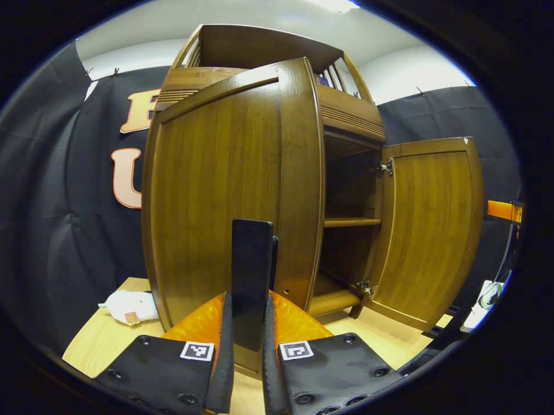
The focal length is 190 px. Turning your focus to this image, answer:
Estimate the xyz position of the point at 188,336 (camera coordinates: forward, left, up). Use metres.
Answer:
(0.066, 0.042, -0.078)

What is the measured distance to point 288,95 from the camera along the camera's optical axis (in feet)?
0.484

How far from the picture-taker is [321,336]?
0.074m

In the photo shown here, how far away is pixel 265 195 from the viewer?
170mm

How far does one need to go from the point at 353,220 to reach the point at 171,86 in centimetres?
51.4

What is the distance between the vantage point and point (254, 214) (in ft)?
0.566

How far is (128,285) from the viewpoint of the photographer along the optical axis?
523 mm

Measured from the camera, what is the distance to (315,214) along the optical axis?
0.470ft

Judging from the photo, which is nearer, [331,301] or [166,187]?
[166,187]

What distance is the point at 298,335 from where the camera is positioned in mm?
76

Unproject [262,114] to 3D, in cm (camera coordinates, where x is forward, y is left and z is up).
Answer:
(16.8, 1.1, 10.8)

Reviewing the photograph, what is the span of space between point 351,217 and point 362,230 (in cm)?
6.2

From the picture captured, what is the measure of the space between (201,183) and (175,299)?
22.5 centimetres

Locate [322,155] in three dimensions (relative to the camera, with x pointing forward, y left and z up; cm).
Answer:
(13.9, -3.7, 4.7)

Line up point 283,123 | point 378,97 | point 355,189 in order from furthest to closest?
point 378,97 > point 355,189 > point 283,123

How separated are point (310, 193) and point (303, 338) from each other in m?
0.115

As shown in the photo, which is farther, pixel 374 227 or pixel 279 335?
pixel 374 227

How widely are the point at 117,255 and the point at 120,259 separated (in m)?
0.029

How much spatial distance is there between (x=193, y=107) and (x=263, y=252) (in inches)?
9.53

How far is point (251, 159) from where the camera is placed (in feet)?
0.578

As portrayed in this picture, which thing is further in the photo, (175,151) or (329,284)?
(329,284)

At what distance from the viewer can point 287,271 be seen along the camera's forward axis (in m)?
0.151

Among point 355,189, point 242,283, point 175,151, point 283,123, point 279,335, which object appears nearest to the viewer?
point 279,335
